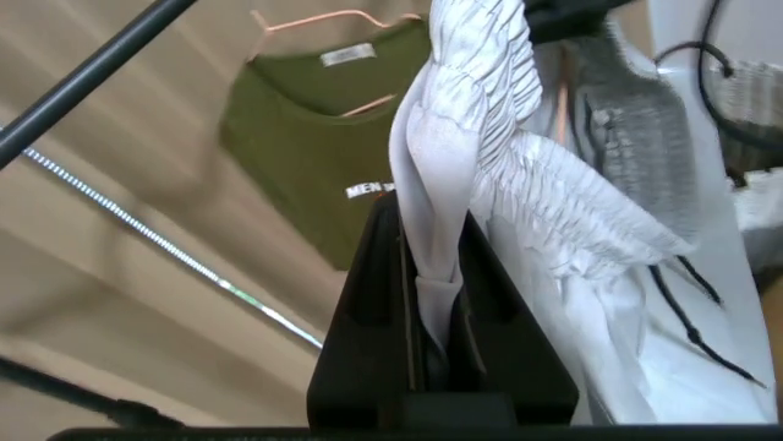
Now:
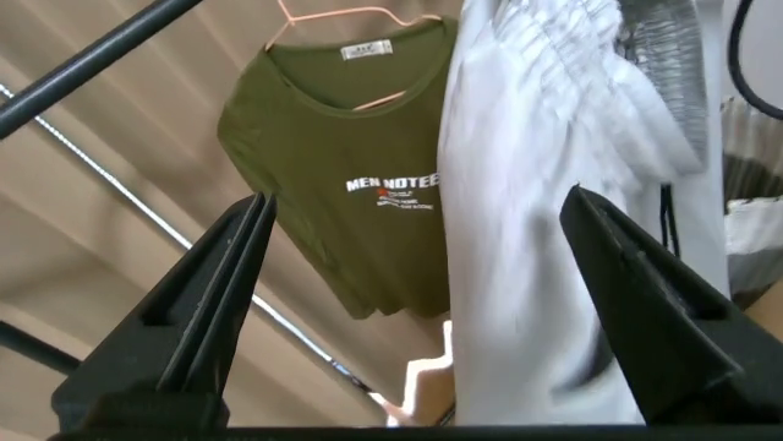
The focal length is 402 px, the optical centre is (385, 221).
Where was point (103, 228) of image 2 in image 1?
[106, 254]
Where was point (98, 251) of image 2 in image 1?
[104, 277]
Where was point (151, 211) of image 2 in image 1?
[153, 233]
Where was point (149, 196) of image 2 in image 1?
[150, 219]
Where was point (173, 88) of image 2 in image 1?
[161, 108]
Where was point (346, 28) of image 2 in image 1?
[336, 28]
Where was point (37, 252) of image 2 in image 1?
[43, 284]
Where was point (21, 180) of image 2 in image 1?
[20, 215]
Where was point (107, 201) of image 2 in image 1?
[107, 229]
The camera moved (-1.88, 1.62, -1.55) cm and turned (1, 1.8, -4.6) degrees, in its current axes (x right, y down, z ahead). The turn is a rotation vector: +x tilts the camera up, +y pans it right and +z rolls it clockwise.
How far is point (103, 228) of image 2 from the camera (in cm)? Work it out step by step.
In image 1: (106, 254)
Lens distortion: small
With the camera's turn undone = (106, 254) rotated by (-1, -1.8, 4.6) degrees = (84, 238)
Parallax in x = 84 - 103 = -19 px
Pixels from centre = 84 - 385 = -301 px
Depth = (focal length * move right - pixels from centre * move ahead) / parallax = (402 * (-1.88) - (-301) * (-1.55)) / (-19) = (-755.76 - 466.55) / (-19) = -1222.31 / (-19) = 64.3 cm
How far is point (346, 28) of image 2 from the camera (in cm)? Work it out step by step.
In image 1: (336, 28)
Lens distortion: small
With the camera's turn undone = (336, 28) rotated by (-1, -1.8, 4.6) degrees = (339, 32)
Parallax in x = 339 - 346 = -7 px, too small to triangulate
Depth by eye ~ 76.2 cm
